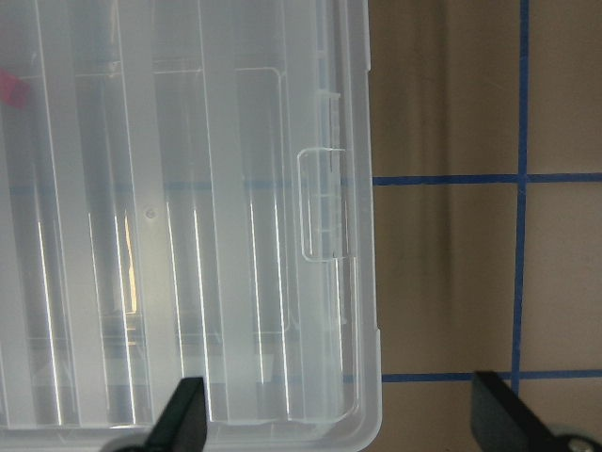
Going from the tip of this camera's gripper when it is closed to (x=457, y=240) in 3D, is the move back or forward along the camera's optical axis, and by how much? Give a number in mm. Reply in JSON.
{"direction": "forward", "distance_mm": 355}

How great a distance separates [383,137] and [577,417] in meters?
0.422

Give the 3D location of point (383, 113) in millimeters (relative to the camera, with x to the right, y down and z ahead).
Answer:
(88, -126, 499)

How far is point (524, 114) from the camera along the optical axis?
499 millimetres

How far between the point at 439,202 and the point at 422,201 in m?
0.020

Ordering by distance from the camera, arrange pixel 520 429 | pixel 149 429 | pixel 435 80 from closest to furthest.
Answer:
pixel 520 429
pixel 149 429
pixel 435 80

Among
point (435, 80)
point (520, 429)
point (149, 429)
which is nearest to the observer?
point (520, 429)

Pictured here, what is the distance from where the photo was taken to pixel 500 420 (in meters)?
0.123

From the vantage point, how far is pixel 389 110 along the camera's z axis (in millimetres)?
498

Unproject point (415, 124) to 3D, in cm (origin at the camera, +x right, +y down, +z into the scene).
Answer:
(12.5, -11.3, 50.0)

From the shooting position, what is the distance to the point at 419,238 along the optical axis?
51.4 centimetres

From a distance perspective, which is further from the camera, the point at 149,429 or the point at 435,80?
the point at 435,80

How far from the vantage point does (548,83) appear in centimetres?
49.5

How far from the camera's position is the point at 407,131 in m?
0.501

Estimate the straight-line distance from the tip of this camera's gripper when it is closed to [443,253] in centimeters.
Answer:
38.8

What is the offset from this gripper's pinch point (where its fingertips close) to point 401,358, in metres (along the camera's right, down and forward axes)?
(0.104, 0.104, 0.369)

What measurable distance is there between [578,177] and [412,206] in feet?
0.642

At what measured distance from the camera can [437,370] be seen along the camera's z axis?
531 millimetres

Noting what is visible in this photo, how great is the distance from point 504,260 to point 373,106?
9.39 inches

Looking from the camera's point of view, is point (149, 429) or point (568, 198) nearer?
point (149, 429)

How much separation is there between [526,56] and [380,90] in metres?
0.169

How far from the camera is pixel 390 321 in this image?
1.721ft

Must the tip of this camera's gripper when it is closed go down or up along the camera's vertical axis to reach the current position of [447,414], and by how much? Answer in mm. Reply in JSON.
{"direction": "down", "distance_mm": 177}

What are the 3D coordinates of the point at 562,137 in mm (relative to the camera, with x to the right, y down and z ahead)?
(295, -98, 501)

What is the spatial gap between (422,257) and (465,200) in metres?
0.083

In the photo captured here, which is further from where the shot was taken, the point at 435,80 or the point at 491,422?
the point at 435,80

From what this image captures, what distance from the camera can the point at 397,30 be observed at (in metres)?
0.489
